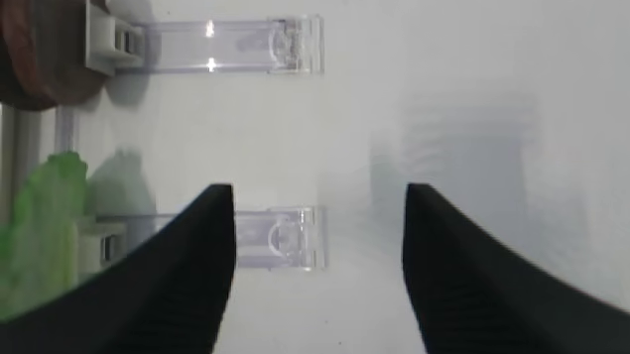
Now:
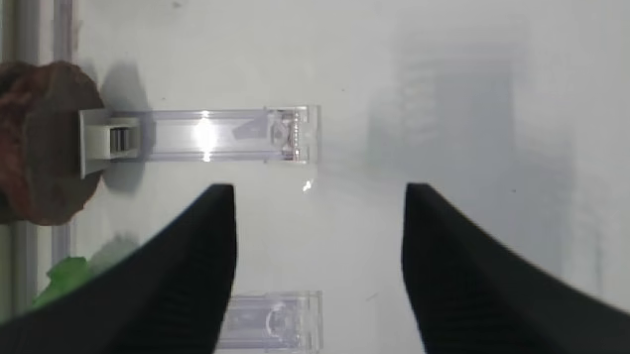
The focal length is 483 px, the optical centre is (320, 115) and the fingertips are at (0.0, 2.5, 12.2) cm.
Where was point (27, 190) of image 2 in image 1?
[31, 50]
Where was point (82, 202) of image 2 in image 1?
[86, 95]
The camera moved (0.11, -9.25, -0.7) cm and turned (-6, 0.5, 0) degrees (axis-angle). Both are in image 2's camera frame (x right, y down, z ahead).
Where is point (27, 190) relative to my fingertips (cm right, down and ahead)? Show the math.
Match in image 1: (31, 50)
Lens distortion: small
Without the rotation = (31, 50) rotated by (6, -0.5, 0) degrees = (19, -3)
Parallax in y = -3 - 190 = -193 px
Pixels from centre = -3 - 115 = -118 px
Depth = (focal length * move down - pixels from centre * move ahead) / parallax = (483 * (-9.25) - (-118) * (-0.7)) / (-193) = (-4467.75 - 82.6) / (-193) = -4550.35 / (-193) = 23.6 cm
Right of the camera = (x - centre x) * depth / focal length = (27 - 320) * 23.6 / 483 = -14.3 cm
Down from the camera = (y - centre y) * depth / focal length = (190 - 115) * 23.6 / 483 = 3.7 cm
Offset = (right, down, depth) - fingertips = (-14.3, 3.7, 23.6) - (0.0, 2.5, 12.2) = (-14.3, 1.2, 11.4) cm
If I closed now, would that point be between the fingertips? no
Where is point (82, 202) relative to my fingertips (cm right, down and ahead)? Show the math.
Match in image 1: (86, 95)
Lens distortion: small
Without the rotation = (86, 95) rotated by (6, -0.5, 0) degrees = (78, 44)
Parallax in y = 44 - 202 = -158 px
Pixels from centre = 44 - 115 = -71 px
Depth = (focal length * move down - pixels from centre * move ahead) / parallax = (483 * (-9.25) - (-71) * (-0.7)) / (-158) = (-4467.75 - 49.7) / (-158) = -4517.45 / (-158) = 28.6 cm
Right of the camera ≈ -13.9 cm
Down from the camera ≈ 5.1 cm
Offset = (right, down, depth) - fingertips = (-13.9, 5.1, 28.6) - (0.0, 2.5, 12.2) = (-13.9, 2.6, 16.4) cm
If I closed now, would that point be between the fingertips? no
